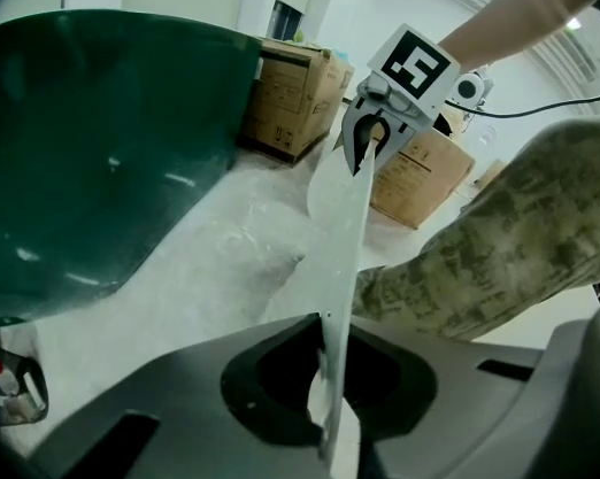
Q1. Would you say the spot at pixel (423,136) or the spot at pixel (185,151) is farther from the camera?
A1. the spot at pixel (423,136)

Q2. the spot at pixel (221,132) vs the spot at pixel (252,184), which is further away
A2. the spot at pixel (252,184)

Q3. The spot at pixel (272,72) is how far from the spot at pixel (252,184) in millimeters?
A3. 493 millimeters

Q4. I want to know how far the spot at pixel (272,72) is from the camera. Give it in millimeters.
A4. 543 millimeters

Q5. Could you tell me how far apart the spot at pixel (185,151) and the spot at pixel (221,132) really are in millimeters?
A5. 168 millimeters

